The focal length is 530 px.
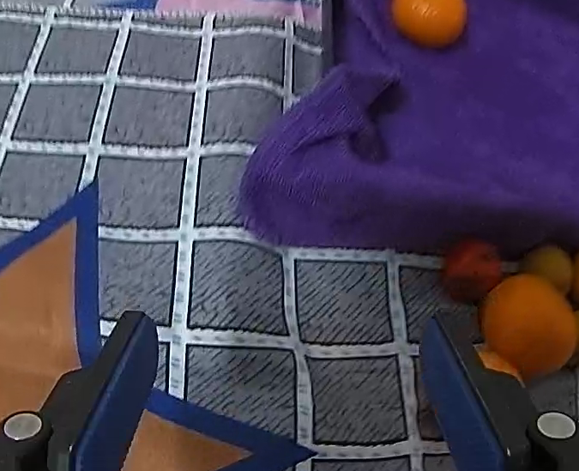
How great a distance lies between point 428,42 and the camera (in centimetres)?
26.0

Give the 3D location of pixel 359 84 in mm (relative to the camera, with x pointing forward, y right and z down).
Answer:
(199, 28, -59)

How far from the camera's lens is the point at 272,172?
0.180m

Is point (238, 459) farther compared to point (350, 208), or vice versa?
point (350, 208)

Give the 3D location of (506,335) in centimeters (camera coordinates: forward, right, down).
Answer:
(17.5, 7.7, 3.7)

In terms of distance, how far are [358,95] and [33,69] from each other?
15.0 cm

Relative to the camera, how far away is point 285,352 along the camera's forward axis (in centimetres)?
17.5

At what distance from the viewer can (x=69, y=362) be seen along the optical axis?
0.526 ft

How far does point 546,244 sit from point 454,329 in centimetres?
12.7

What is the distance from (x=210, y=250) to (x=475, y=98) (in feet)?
0.543

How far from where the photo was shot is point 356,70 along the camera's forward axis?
7.65 inches

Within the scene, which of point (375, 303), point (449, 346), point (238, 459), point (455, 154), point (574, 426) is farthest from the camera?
point (455, 154)

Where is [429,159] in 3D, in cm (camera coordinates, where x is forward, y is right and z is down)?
(23.1, 6.3, -3.4)

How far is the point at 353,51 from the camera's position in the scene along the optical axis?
248 millimetres

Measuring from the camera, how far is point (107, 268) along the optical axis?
7.01 inches

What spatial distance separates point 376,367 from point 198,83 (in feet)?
0.471

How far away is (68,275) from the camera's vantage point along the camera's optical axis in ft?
0.569

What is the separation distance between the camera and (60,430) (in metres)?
0.075

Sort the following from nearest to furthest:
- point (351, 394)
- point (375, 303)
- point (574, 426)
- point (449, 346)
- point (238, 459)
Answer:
point (574, 426), point (449, 346), point (238, 459), point (351, 394), point (375, 303)

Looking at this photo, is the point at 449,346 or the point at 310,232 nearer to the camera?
the point at 449,346

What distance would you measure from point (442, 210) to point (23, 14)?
0.222 m

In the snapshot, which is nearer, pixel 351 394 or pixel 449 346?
pixel 449 346

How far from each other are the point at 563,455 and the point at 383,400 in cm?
11.2
